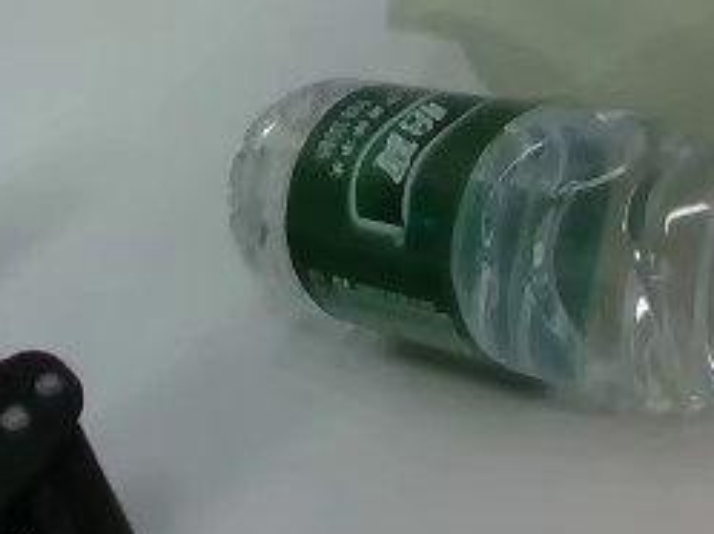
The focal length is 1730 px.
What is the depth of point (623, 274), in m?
0.325
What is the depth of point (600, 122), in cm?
34.1
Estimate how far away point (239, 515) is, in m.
0.399
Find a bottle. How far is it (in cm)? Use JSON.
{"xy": [640, 265], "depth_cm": 32.2}
